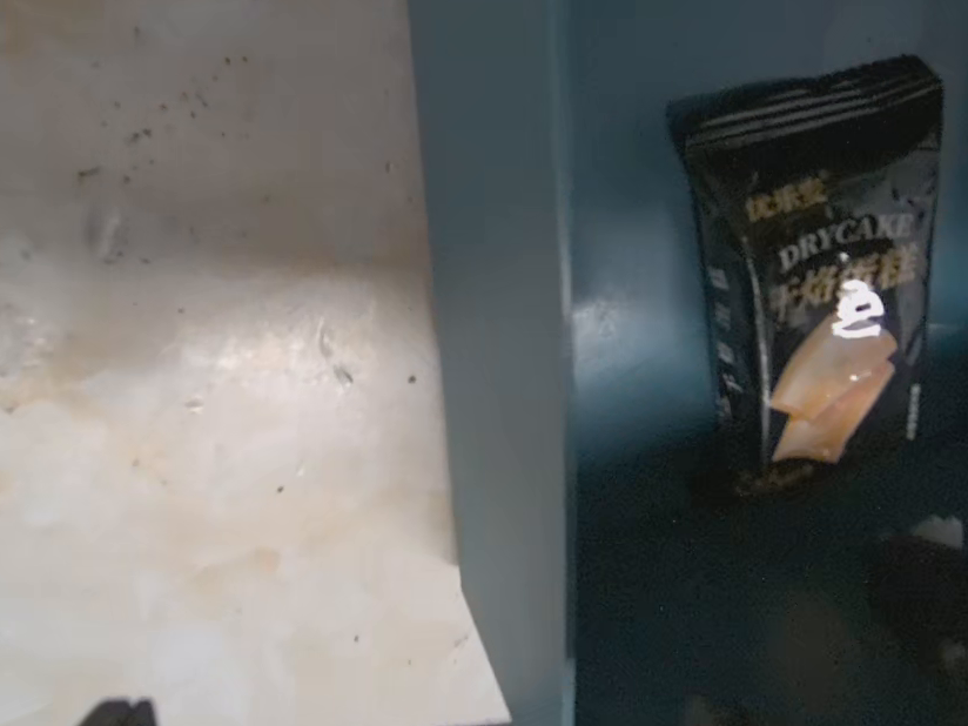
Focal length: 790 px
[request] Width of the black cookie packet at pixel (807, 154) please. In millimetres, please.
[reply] Roughly 44mm
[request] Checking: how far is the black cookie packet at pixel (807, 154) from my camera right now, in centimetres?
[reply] Roughly 14.4cm
